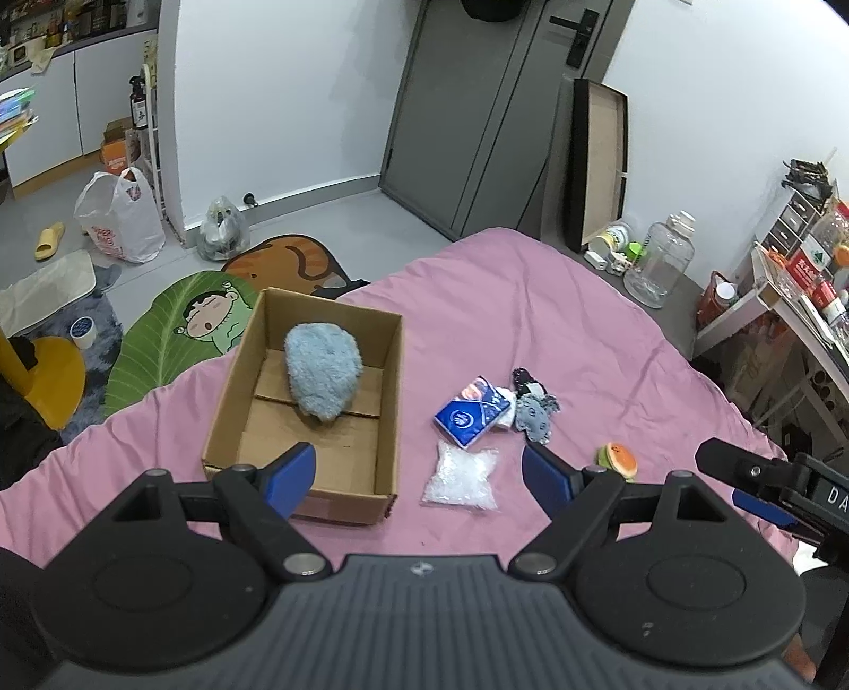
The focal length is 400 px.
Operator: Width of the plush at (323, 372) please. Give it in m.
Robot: 0.075 metres
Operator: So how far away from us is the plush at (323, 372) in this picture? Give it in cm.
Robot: 37.1 centimetres
